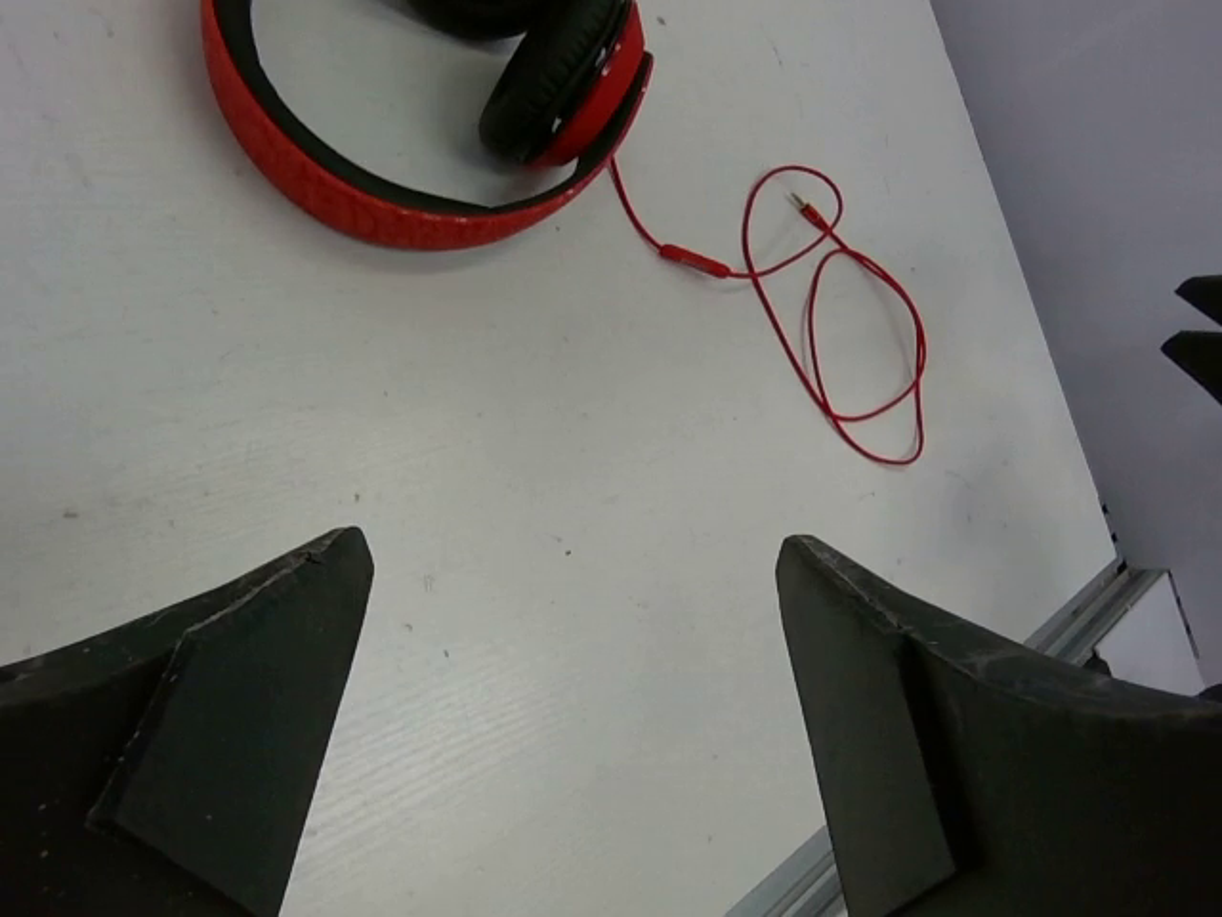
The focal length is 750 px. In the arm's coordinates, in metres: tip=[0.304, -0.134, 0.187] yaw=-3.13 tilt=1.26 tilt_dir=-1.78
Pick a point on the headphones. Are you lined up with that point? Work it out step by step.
Headphones: pixel (566, 100)
Going straight down, the gripper lands at: (324, 619)
Offset right in the picture ≈ 0.053 m
Offset up in the picture ≈ 0.213 m
Picture right, in the arm's axes = (cos(yaw), sin(yaw)) = (cos(-3.13), sin(-3.13)) = (-1.000, -0.012)
Picture up, in the arm's axes = (-sin(yaw), cos(yaw)) = (0.012, -1.000)
Move = offset right × picture right + offset up × picture up = 0.053 × (-1.000, -0.012) + 0.213 × (0.012, -1.000) = (-0.050, -0.214) m
New position = tip + move = (0.304, -0.134) + (-0.050, -0.214) = (0.254, -0.348) m
Distance to move = √((-0.050)² + (-0.214)²) = 0.220 m
Lined up (within 0.02 m)? 0.220 ≥ 0.02, so no
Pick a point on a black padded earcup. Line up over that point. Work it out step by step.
Black padded earcup: pixel (562, 42)
Going straight down, the gripper lands at: (324, 619)
Offset right in the picture ≈ 0.044 m
Offset up in the picture ≈ 0.230 m
Picture right, in the arm's axes = (cos(yaw), sin(yaw)) = (cos(-3.13), sin(-3.13)) = (-1.000, -0.012)
Picture up, in the arm's axes = (-sin(yaw), cos(yaw)) = (0.012, -1.000)
Move = offset right × picture right + offset up × picture up = 0.044 × (-1.000, -0.012) + 0.230 × (0.012, -1.000) = (-0.041, -0.231) m
New position = tip + move = (0.304, -0.134) + (-0.041, -0.231) = (0.263, -0.365) m
Distance to move = √((-0.041)² + (-0.231)²) = 0.235 m
Lined up already (within 0.02 m)? 0.235 ≥ 0.02, so no
